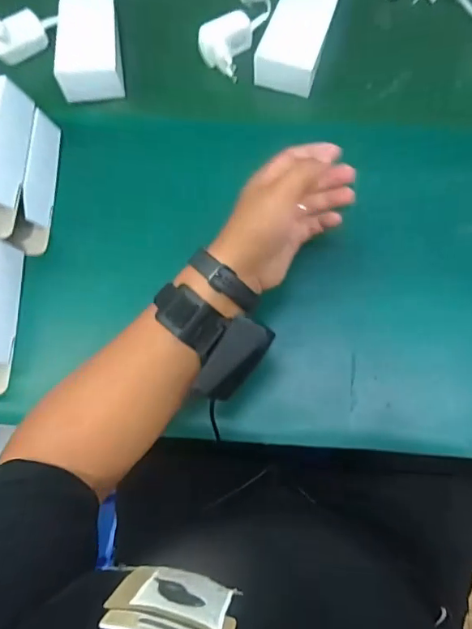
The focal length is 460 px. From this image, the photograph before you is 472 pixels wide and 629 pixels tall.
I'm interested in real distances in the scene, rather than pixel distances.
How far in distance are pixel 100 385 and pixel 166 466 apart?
0.167 m

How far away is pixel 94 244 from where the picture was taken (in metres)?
0.629

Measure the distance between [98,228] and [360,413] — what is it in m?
0.416

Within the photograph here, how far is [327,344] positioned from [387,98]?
29.2cm

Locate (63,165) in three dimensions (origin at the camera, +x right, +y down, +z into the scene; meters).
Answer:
(-0.210, -0.183, 0.587)

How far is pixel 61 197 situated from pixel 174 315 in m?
0.330

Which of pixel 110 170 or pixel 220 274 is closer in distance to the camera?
pixel 220 274

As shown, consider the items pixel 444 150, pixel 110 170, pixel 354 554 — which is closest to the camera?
pixel 354 554

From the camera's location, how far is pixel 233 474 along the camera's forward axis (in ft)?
1.709

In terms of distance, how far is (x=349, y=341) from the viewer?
439 mm

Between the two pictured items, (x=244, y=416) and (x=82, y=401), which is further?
(x=244, y=416)

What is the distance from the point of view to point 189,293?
359mm

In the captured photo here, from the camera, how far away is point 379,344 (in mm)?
434

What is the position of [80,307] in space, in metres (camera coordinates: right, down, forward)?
(-0.202, -0.009, 0.626)

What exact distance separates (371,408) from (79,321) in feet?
1.302

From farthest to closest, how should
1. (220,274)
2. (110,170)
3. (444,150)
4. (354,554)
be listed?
(110,170) → (444,150) → (354,554) → (220,274)

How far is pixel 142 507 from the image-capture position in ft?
1.560

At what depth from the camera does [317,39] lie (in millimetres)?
498

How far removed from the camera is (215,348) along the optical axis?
353mm

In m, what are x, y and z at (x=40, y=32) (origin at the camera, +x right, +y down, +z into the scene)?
(-0.232, -0.336, 0.568)

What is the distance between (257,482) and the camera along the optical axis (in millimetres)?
525

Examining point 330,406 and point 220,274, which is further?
point 330,406
